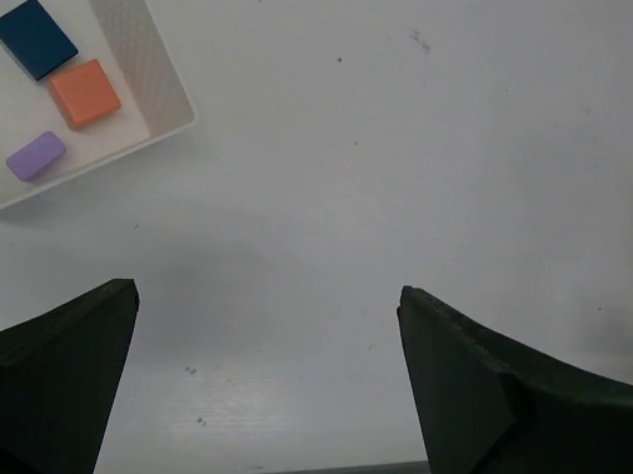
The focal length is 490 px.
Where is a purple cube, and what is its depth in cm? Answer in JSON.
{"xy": [46, 149], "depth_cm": 28.3}
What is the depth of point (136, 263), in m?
0.33
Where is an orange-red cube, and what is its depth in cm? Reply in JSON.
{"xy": [81, 90], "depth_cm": 27.9}
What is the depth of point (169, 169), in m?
0.34
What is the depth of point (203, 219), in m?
0.35
